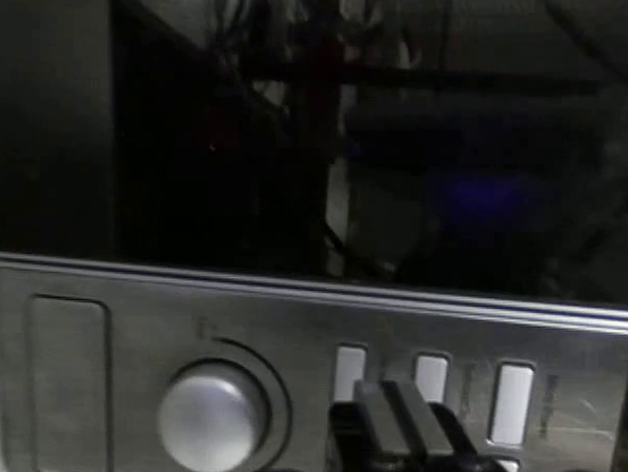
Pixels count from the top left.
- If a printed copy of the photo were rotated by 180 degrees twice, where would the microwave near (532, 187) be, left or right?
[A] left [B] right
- B
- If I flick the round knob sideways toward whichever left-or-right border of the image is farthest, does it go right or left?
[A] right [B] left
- A
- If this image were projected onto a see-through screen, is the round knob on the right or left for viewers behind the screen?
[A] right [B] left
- A
